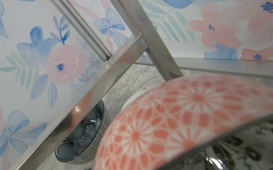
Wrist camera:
Is it the tilted bowl at (171,119) or the surface at (99,56) that's closer to the camera?
The tilted bowl at (171,119).
Is it the surface at (115,22) or the surface at (69,148) that's closer to the camera?
The surface at (69,148).
Is it the surface at (8,31) or the surface at (239,66) that's closer to the camera?
The surface at (239,66).
Is it the surface at (102,161) or the surface at (87,40) that's closer to the camera?
The surface at (102,161).
What's the as-the-crow-flies distance from the tilted bowl at (171,119) to the surface at (69,148) in mm?
279mm.
How far is the surface at (87,40) away from the surface at (8,31) in mm?
237mm.
For the log: distance between the surface at (239,66) and the surface at (102,161) in mm?
260mm.
